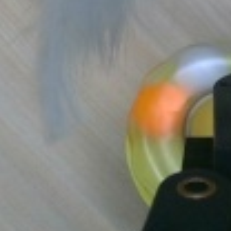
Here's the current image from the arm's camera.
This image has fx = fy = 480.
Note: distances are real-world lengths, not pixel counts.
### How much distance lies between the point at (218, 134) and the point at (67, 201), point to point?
18.4 cm

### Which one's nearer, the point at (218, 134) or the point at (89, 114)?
the point at (218, 134)

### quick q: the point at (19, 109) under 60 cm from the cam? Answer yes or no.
yes

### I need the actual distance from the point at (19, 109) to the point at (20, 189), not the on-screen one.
4.1 cm

